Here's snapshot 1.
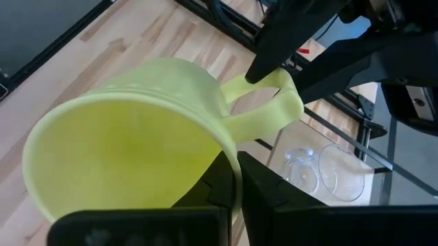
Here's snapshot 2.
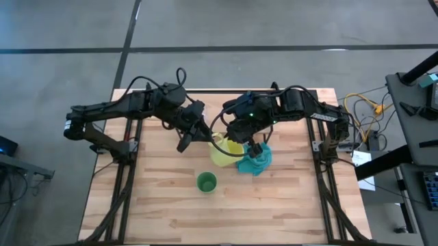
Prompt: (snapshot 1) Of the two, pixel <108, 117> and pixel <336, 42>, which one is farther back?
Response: Pixel <336, 42>

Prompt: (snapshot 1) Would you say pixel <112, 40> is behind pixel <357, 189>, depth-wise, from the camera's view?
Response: Yes

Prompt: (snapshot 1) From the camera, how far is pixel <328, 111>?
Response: 24.6 inches

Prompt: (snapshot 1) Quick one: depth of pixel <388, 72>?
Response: 4.2 inches

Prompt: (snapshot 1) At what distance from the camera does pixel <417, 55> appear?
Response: 3.9 inches

